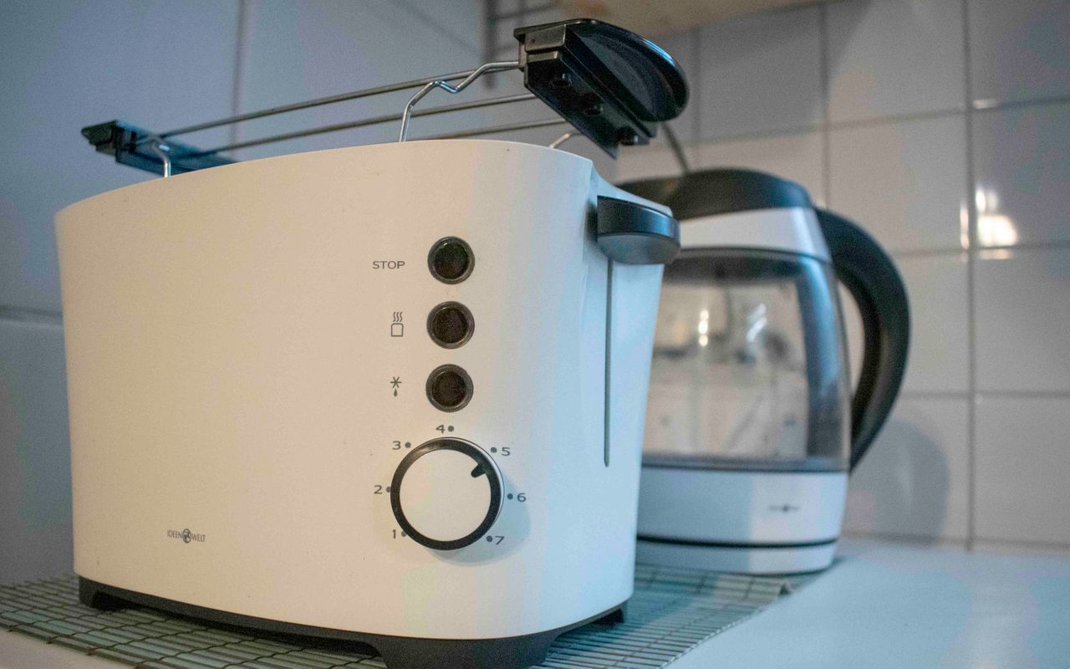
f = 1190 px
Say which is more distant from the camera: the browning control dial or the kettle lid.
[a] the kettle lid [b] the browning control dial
a
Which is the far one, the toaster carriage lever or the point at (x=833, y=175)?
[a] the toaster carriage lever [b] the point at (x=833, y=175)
b
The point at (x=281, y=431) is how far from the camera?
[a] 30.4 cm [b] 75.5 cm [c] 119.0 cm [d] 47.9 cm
d
